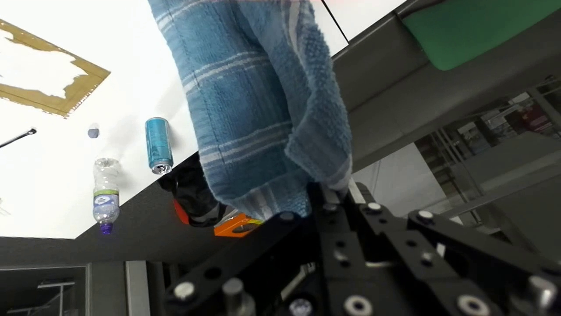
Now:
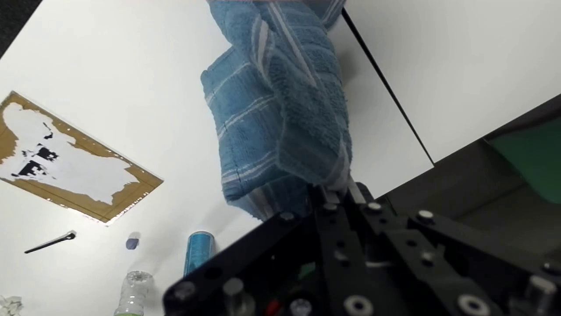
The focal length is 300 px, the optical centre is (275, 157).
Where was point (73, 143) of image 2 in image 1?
[11, 38]
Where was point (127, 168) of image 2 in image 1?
[72, 61]
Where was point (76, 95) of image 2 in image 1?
out of view
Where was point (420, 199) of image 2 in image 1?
[348, 78]
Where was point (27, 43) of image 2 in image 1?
out of view
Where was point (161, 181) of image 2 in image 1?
[108, 72]
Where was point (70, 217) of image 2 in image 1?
[27, 113]
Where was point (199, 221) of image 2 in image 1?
[152, 107]
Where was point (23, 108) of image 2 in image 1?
out of view
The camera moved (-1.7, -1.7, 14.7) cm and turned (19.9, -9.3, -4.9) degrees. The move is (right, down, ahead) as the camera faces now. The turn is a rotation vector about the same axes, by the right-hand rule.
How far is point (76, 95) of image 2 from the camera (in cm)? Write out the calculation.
Match in image 1: out of view, so can't triangulate
Depth by eye ≈ 50.7 cm
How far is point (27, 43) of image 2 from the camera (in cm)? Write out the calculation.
Match in image 1: out of view, so can't triangulate
Depth by eye ≈ 44.8 cm
